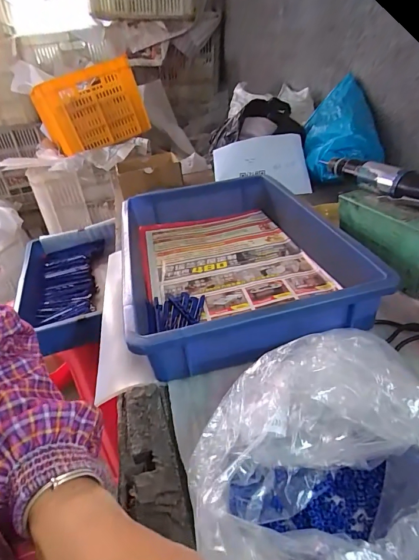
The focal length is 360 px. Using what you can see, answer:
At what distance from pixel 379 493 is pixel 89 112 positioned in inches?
52.65

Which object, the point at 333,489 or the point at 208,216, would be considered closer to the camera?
the point at 333,489

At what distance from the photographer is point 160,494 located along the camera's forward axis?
0.939 feet

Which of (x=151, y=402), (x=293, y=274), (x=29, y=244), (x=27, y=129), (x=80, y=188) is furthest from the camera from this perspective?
(x=27, y=129)

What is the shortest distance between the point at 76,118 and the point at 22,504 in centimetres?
129.3

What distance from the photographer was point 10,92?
150.8cm

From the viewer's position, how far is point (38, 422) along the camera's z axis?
24.4 centimetres

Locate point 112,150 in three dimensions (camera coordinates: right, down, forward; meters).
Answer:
(-0.339, -0.452, 1.271)

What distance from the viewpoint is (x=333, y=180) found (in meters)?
0.785

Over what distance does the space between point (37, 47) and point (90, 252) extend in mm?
1084

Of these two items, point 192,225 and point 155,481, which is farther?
point 192,225

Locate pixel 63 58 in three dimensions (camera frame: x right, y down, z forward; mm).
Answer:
(-608, -919, 1510)

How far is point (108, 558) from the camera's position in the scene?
19.5 cm

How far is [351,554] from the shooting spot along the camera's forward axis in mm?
216

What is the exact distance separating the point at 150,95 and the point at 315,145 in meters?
1.024

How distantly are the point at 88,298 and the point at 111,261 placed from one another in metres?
0.182

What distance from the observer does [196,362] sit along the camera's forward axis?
0.386 meters

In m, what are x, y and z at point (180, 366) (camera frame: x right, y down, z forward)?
(-0.030, 0.091, 0.383)

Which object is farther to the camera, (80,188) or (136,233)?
(80,188)

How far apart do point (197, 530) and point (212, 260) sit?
405 mm

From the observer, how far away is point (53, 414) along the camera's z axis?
25.3cm

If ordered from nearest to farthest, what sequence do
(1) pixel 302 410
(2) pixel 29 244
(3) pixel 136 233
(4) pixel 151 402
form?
(1) pixel 302 410, (4) pixel 151 402, (3) pixel 136 233, (2) pixel 29 244

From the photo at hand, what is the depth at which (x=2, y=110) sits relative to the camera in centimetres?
158.7
